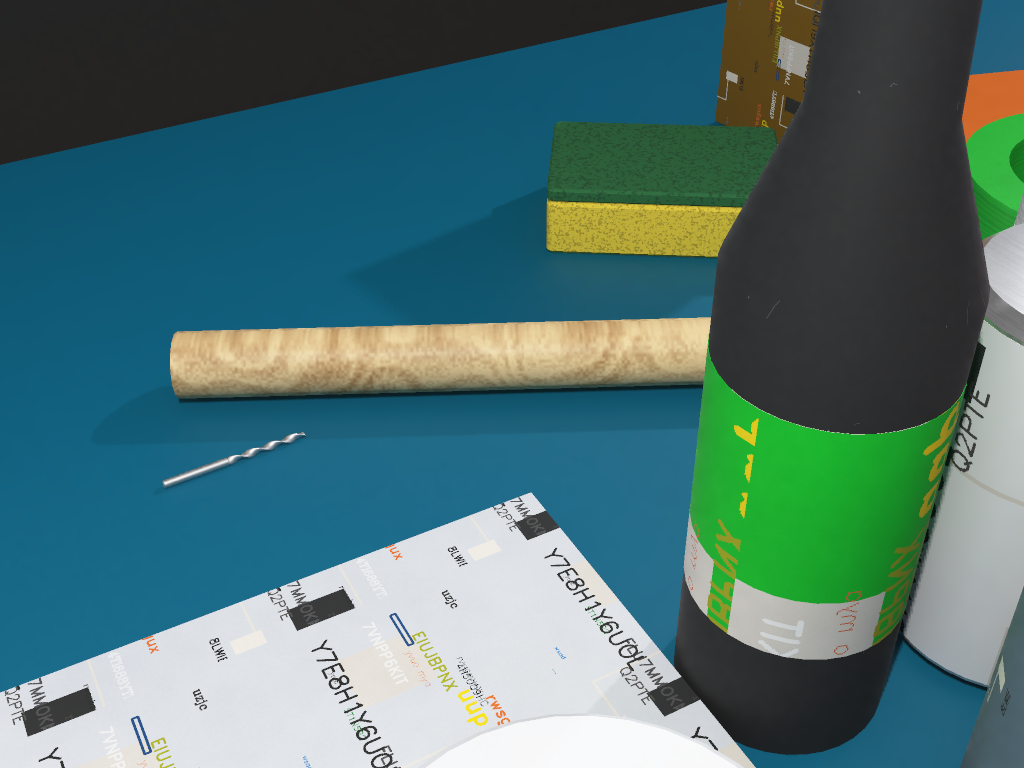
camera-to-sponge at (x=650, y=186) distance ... 53.0 cm
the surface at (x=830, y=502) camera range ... 28.5 cm
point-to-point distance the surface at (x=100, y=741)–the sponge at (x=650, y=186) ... 31.4 cm
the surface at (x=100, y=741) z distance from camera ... 33.5 cm
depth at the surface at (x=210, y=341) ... 45.5 cm
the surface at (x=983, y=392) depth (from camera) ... 31.0 cm
